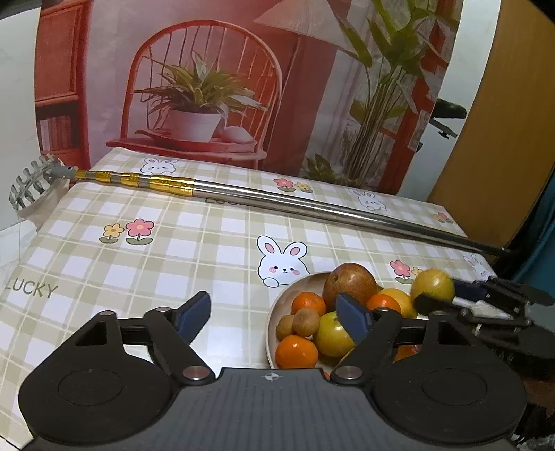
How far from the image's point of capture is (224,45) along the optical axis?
0.474 m

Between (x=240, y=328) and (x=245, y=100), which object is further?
(x=245, y=100)

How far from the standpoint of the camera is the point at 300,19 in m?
0.451

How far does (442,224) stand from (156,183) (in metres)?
0.628

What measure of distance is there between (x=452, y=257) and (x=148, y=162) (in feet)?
2.095

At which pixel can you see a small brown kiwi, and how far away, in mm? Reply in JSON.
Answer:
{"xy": [306, 322], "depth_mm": 215}

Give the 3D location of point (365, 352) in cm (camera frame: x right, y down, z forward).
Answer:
(2.7, 3.6, 6.8)

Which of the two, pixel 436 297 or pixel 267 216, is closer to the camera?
pixel 436 297

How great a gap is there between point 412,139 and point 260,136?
0.479 metres

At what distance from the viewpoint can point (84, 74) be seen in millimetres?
418

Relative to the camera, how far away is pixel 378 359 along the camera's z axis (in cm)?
6.3

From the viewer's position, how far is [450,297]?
0.612 ft

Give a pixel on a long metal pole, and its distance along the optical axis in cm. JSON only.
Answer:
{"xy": [312, 208], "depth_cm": 40.8}

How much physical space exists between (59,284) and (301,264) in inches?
11.83

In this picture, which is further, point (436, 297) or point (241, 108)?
point (241, 108)

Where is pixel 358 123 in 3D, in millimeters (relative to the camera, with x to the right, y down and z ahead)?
(239, -304, 653)

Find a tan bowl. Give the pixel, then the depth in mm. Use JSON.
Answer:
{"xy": [274, 314], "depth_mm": 243}

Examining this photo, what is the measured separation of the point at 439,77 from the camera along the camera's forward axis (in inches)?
22.17

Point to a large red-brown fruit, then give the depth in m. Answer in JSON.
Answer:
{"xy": [349, 283], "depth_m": 0.247}

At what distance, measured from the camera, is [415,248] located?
42.4 centimetres

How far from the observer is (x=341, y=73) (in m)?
0.555

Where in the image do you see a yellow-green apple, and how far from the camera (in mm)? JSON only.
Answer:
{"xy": [332, 334], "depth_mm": 211}
